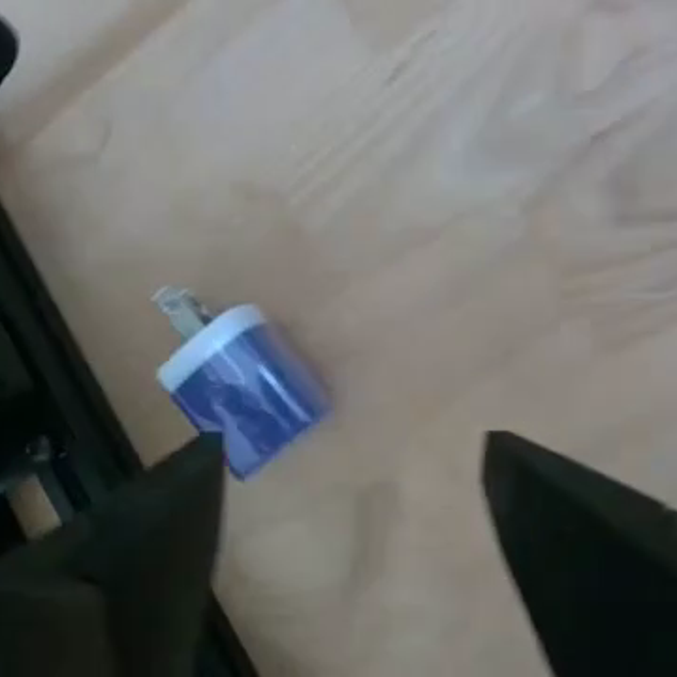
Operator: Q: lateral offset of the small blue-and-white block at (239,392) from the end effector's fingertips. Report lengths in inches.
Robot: left 1.0 in
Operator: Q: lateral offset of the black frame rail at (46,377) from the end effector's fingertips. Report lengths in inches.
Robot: left 2.8 in
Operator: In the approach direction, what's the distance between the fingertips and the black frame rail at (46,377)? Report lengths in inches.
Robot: about 1.6 in
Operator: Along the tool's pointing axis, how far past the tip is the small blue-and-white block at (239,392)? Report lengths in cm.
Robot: about 5.1 cm
